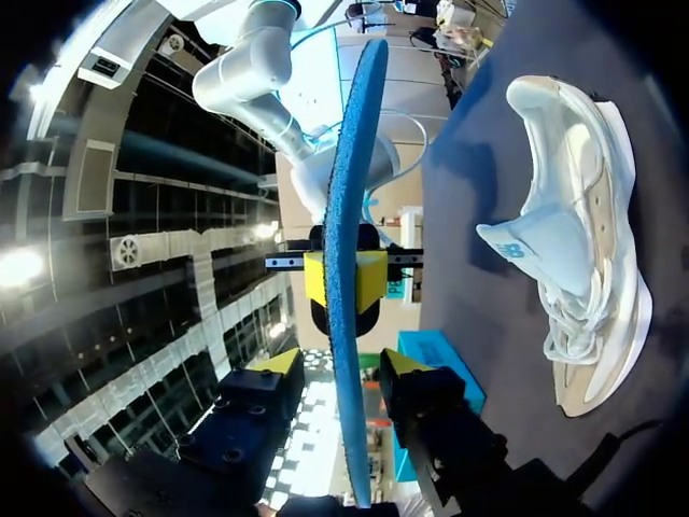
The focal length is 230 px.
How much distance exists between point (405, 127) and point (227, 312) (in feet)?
17.949

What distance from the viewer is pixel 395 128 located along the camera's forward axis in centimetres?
186.5

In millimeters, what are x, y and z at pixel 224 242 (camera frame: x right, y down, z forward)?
(-3004, -534, 5220)

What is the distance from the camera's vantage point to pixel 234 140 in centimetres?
494.9

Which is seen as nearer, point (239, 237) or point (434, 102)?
point (434, 102)

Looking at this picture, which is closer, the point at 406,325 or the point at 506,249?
the point at 506,249

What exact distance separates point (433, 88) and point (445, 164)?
80.24 inches

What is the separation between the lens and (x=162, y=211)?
345.2 cm

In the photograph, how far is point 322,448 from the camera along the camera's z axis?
444.1 centimetres

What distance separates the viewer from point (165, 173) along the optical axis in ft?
11.062

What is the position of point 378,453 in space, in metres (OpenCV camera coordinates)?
(1.100, 5.868, 5.151)

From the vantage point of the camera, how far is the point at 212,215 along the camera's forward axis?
489.2 cm

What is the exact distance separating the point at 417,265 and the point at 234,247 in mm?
6254

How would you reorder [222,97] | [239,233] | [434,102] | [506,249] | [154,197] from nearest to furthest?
[506,249], [222,97], [434,102], [154,197], [239,233]

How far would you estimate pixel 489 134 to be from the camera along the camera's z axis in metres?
0.312

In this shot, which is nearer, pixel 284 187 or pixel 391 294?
pixel 391 294

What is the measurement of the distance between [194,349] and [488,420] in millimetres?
5116

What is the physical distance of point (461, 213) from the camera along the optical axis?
1.680ft

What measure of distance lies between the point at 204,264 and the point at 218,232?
2.957 ft

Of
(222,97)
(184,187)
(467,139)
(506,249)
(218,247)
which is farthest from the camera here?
(218,247)

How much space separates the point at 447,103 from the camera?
177.4cm

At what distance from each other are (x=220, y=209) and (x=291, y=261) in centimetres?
598.0

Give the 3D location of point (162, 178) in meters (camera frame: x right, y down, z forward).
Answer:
(-3.668, -1.738, 3.290)
